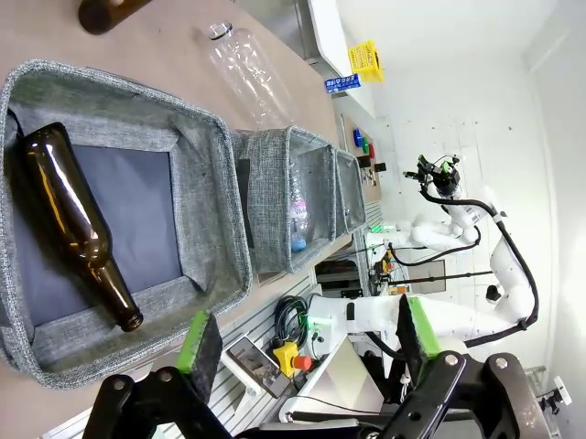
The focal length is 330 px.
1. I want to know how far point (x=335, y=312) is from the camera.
1002 mm.
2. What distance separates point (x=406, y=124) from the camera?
3396 mm.
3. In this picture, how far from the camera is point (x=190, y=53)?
434 mm.
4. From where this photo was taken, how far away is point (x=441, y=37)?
2507 mm.
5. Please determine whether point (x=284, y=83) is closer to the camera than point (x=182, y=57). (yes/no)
No.
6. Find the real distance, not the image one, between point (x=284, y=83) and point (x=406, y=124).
3036 mm.
